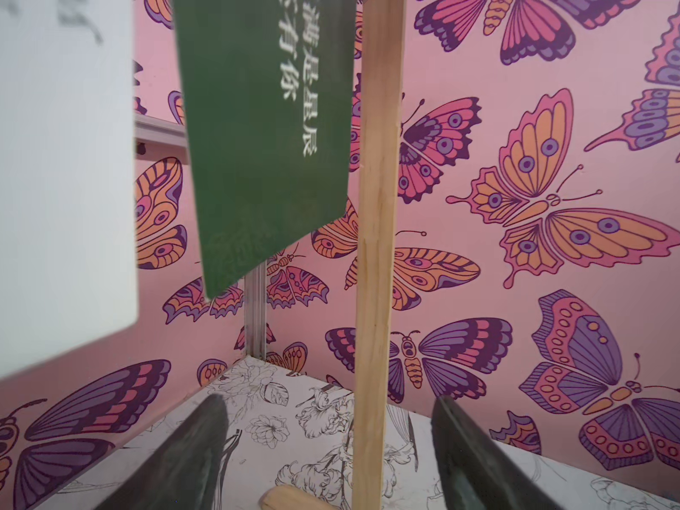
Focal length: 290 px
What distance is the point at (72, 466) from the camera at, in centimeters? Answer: 35.5 cm.
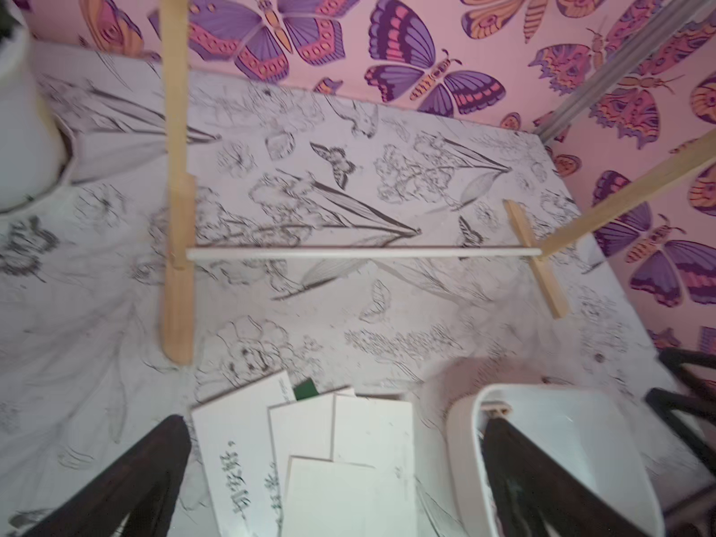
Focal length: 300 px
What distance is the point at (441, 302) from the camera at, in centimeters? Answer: 46.9 cm.
